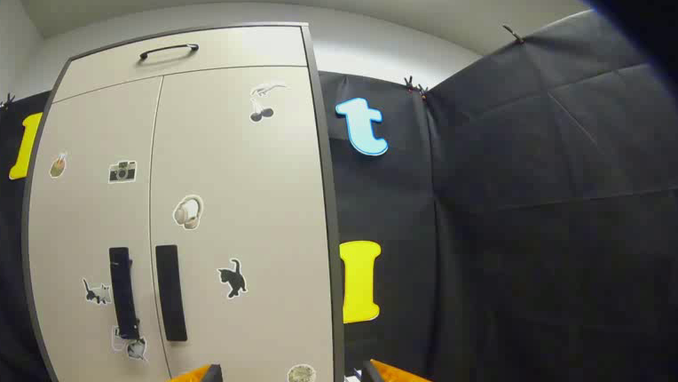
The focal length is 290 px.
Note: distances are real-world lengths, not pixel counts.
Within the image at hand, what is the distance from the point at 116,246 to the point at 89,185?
0.407ft

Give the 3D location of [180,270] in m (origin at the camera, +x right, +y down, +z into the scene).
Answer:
(-0.208, 0.115, 0.318)

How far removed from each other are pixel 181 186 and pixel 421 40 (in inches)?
64.07

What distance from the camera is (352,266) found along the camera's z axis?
0.879 m

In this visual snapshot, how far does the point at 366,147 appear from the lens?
3.295ft

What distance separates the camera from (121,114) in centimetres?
35.0

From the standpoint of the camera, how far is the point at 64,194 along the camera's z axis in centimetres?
28.8

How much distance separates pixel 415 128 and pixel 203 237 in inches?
39.04

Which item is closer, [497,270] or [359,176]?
[497,270]

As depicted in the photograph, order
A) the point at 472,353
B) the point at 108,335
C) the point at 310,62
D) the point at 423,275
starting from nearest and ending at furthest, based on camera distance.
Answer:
1. the point at 108,335
2. the point at 310,62
3. the point at 472,353
4. the point at 423,275

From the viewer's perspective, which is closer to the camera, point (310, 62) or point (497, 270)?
point (310, 62)

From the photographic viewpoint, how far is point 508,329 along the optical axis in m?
0.649

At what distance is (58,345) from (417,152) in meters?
1.229

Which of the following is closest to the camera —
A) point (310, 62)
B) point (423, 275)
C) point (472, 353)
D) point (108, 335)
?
point (108, 335)

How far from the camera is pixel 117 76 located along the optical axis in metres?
0.364

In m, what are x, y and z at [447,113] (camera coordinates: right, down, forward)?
(0.443, -0.365, 1.051)

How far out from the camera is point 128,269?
270mm

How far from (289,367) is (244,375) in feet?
0.222

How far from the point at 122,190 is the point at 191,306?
0.217 m

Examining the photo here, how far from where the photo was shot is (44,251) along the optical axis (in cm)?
25.2

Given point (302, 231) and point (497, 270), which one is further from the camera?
point (497, 270)

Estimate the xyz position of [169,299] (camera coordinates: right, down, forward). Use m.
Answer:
(-0.208, 0.148, 0.279)

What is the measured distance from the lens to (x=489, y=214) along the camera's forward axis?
0.824 meters
